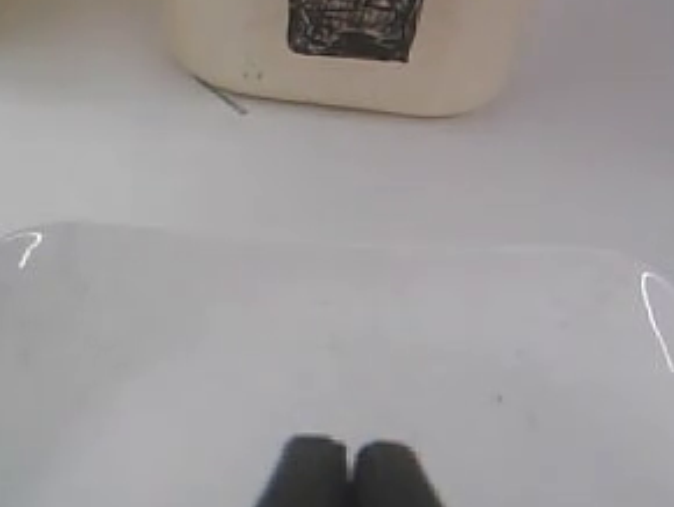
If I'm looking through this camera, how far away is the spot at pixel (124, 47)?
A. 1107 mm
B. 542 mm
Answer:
B
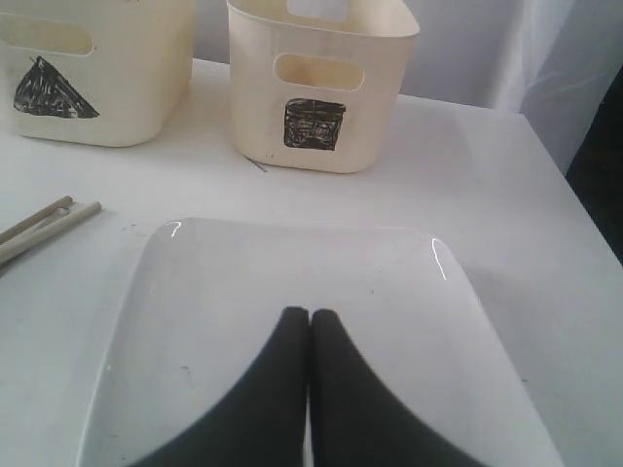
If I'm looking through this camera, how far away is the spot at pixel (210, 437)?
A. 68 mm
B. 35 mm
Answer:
A
